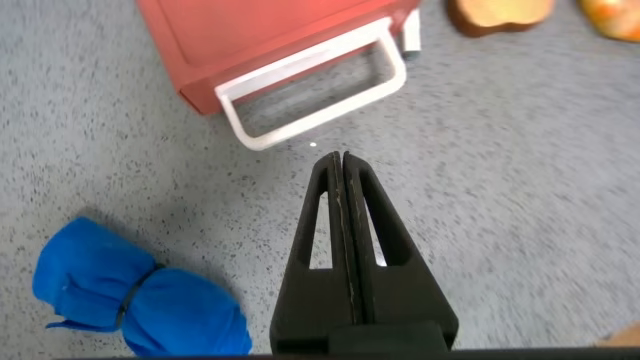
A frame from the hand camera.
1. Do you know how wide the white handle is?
5.7 cm
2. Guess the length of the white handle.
14.9 cm
